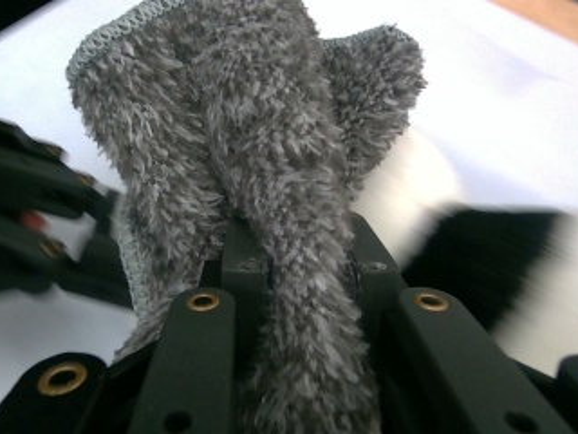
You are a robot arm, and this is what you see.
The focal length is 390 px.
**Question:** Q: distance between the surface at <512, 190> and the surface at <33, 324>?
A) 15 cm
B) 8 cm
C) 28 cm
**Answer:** C) 28 cm

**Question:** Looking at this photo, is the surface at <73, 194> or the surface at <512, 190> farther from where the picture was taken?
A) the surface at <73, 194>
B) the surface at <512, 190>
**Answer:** B) the surface at <512, 190>

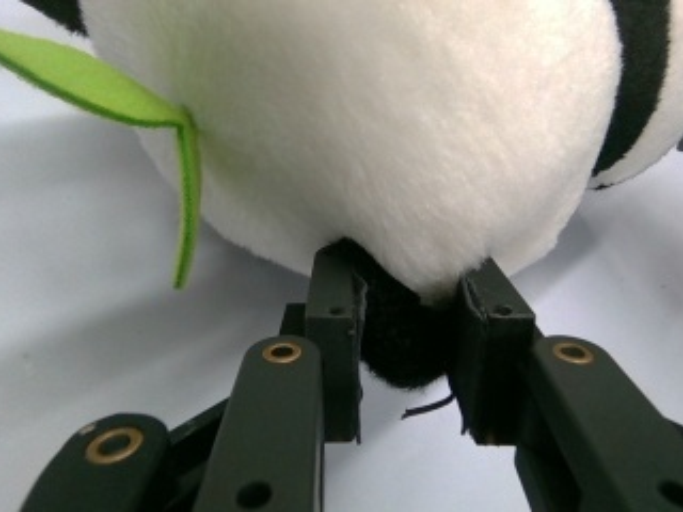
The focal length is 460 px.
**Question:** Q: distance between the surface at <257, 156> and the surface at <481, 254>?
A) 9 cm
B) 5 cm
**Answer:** B) 5 cm

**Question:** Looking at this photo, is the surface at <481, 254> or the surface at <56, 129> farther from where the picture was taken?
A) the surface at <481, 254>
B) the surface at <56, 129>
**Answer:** B) the surface at <56, 129>

